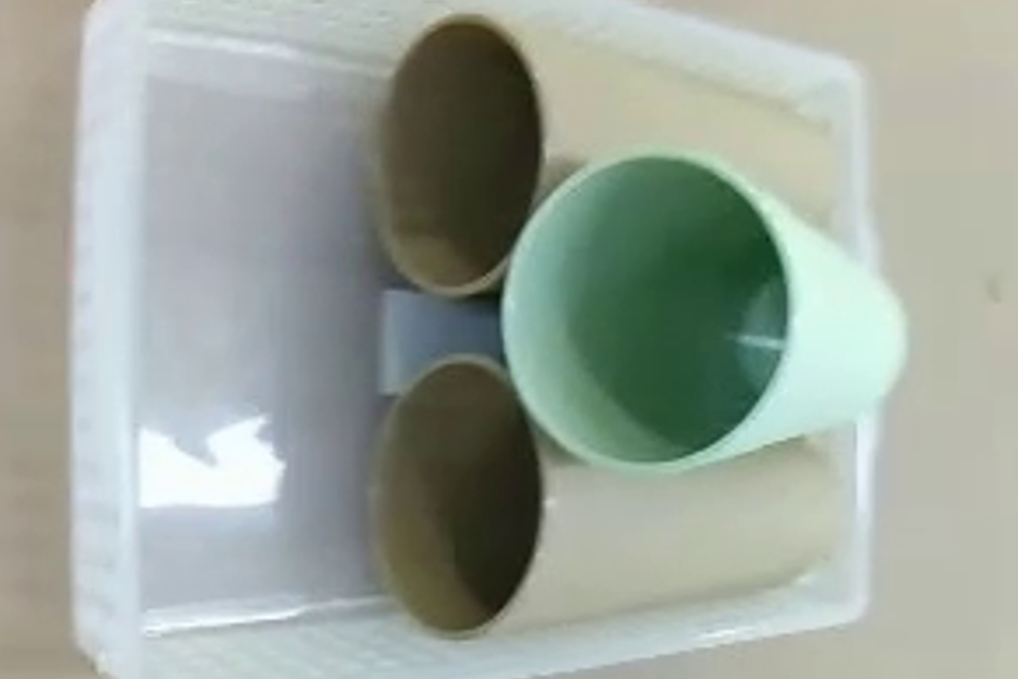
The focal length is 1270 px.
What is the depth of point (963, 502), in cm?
63.8
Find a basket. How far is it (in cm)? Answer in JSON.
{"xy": [201, 330], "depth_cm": 37.8}
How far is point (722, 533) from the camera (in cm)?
40.2
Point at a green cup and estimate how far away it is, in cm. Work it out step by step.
Pixel: (690, 313)
Endpoints: (704, 155), (704, 467)
Span in pixels = 467 - 155 = 312 px
Physical span: about 8.3 cm
Distance = focal length * physical span / span in pixels = 1270 * 8.3 / 312 = 33.8 cm
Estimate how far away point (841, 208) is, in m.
0.463
